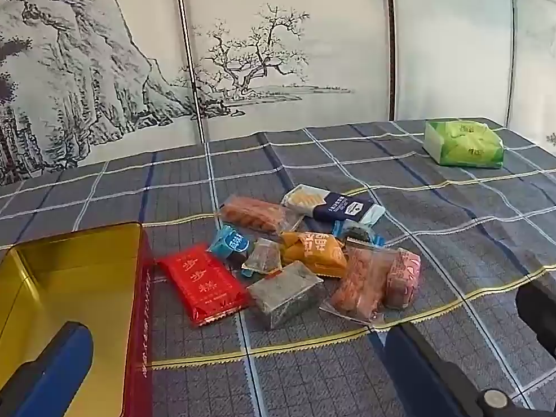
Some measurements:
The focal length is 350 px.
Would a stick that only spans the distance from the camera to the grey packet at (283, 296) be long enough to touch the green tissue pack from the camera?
No.
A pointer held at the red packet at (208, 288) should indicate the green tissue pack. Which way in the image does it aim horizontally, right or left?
Right.
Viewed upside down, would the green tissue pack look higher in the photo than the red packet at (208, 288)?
No.
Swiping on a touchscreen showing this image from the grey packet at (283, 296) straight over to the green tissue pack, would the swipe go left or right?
Right.
